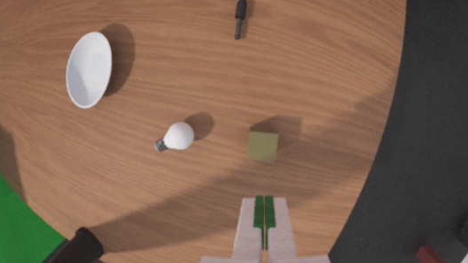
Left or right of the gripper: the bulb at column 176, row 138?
Left.
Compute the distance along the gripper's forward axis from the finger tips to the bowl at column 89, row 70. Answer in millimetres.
114 millimetres.
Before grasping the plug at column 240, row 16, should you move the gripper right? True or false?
False.
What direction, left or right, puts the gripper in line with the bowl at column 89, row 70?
Left.
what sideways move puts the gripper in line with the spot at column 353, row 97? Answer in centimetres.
13 centimetres to the right.
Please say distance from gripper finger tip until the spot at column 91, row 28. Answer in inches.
15 inches.
